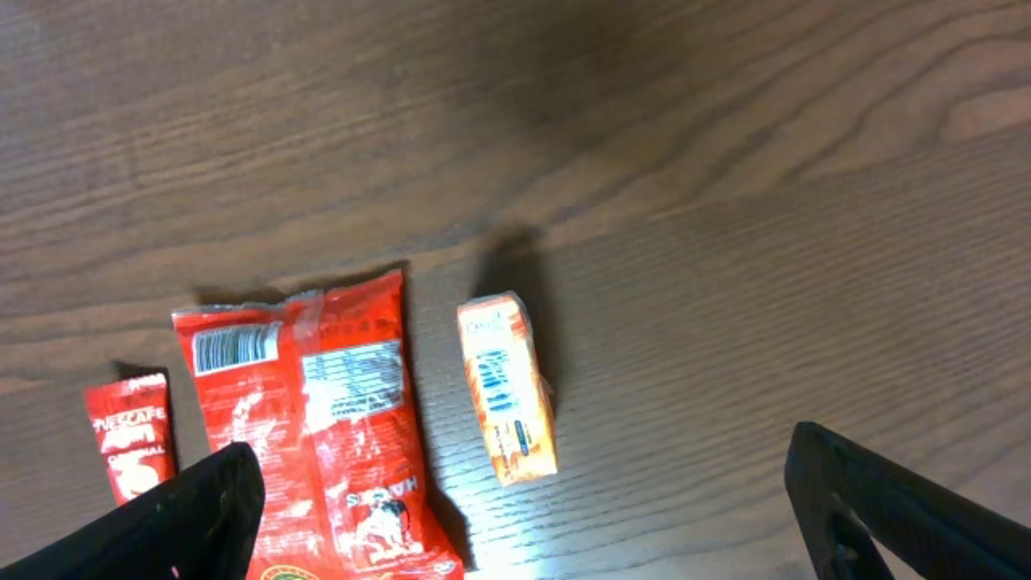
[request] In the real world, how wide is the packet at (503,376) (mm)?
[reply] 28 mm
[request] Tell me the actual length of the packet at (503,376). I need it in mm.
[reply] 76 mm
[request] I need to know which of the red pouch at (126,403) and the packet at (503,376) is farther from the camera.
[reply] the red pouch
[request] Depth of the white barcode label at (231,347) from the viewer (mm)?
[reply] 235 mm
